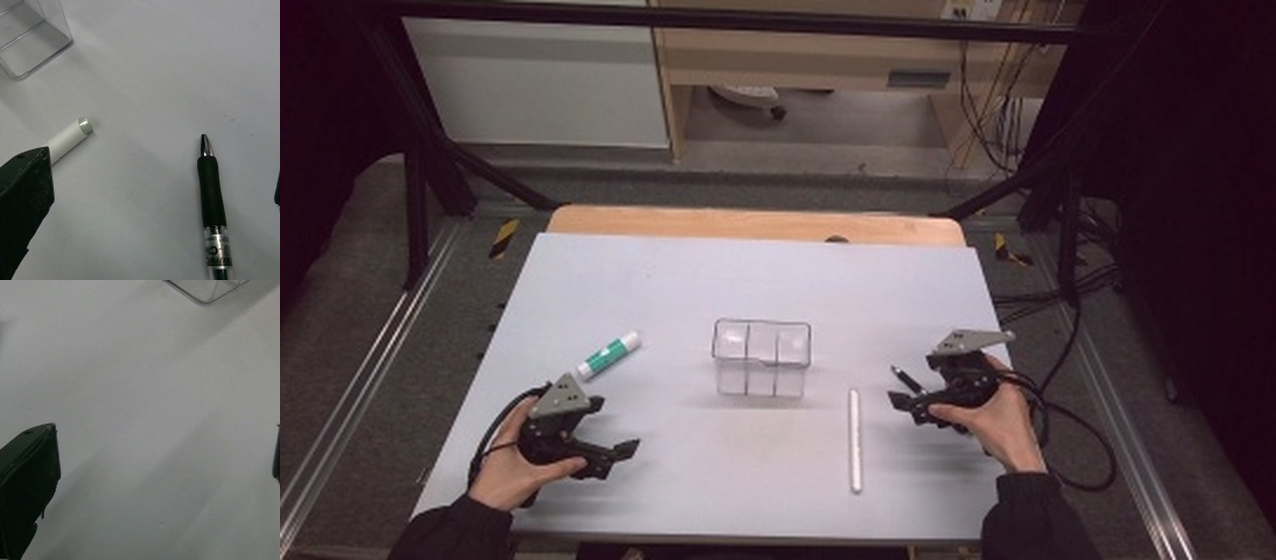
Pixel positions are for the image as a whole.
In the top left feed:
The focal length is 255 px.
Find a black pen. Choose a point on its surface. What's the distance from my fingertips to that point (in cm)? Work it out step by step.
Where the fingertips would meet: pixel (160, 154), depth ≈ 11.2 cm
Black pen: pixel (212, 192), depth ≈ 13.7 cm
Ahead = object depth − fingertip depth = 13.7 − 11.2 = 2.5 cm
Right of the fingertips ≈ 3.0 cm
Down from the fingertips ≈ 2.2 cm
Distance = √(ahead² + right² + down²) = √(2.5² + 3.0² + 2.2²) = 4.5 cm
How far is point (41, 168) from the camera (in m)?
0.083
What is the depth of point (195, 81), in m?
0.183
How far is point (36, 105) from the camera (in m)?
0.183
